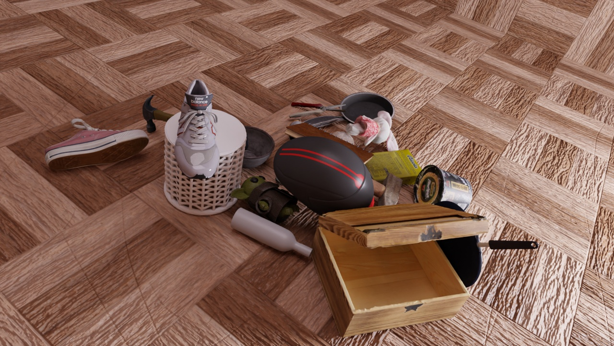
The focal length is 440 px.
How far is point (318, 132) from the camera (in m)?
1.197
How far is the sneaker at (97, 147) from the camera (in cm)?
110.5
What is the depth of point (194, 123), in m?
0.866
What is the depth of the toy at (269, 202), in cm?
108.0
